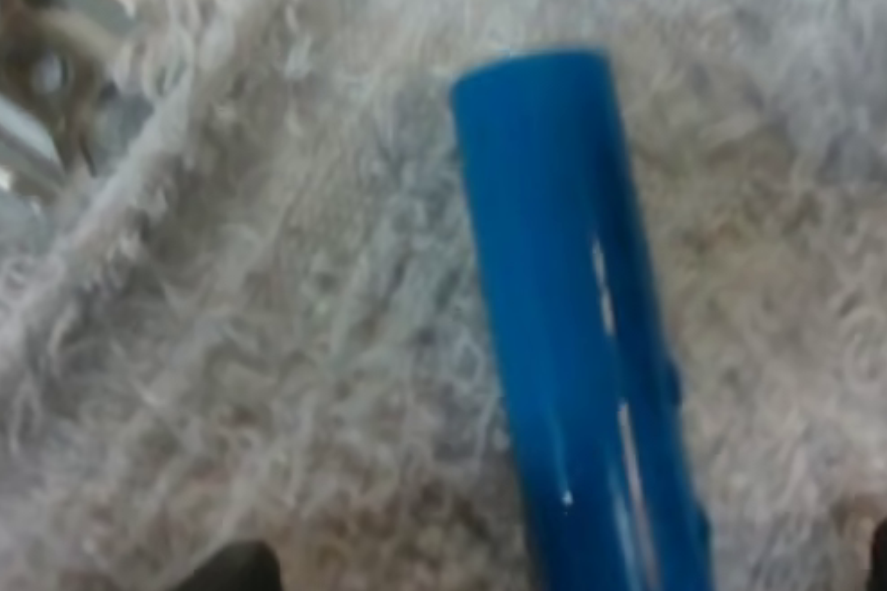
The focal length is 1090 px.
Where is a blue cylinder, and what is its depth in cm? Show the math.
Location: (586, 361)
Opposite edges: (503, 392), (670, 359)
Size in the image = √((670 - 503)² + (392 - 359)²) = 170 px
True size ≈ 1.8 cm
Distance from the camera = focal length · true size / size in the image = 1090 · 1.8 / 170 = 11.5 cm
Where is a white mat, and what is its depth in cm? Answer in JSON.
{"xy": [295, 415], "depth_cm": 12.4}
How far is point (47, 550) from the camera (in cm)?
12.2
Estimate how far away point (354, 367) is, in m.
0.12
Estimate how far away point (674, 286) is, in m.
0.13
